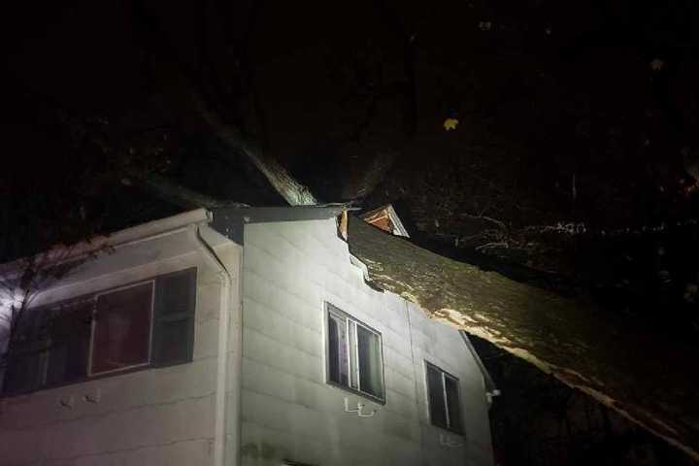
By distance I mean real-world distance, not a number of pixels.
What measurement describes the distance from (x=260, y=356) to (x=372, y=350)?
268 cm

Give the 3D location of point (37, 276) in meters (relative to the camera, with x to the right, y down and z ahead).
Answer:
(-3.77, 0.52, 6.34)

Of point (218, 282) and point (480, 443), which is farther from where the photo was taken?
point (480, 443)

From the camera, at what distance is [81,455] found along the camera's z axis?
5375 mm

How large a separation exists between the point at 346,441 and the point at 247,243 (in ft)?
8.85

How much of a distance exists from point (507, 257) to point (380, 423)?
5003 mm

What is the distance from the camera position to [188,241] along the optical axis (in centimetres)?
554

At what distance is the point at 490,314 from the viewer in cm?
628

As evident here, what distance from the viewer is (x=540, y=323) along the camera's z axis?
5.91 m

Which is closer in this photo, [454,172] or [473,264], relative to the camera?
[473,264]

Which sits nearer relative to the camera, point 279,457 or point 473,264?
point 279,457

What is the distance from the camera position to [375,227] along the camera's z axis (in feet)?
24.7

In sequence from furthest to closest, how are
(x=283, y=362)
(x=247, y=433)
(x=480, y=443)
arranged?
(x=480, y=443)
(x=283, y=362)
(x=247, y=433)

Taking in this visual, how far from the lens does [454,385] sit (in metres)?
10.0

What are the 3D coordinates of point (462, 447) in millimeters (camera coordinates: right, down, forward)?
(2037, 3855, 9453)

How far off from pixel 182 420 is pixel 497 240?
7565 millimetres

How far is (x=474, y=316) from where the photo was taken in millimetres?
6496

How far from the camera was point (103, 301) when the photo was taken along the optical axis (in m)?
6.06

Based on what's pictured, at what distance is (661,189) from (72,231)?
361 inches

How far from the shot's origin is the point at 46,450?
5.62 meters

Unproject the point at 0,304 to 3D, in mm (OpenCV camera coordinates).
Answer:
(-4386, 897, 6598)

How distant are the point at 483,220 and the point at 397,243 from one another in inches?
174

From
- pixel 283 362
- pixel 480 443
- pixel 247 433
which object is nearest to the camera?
pixel 247 433
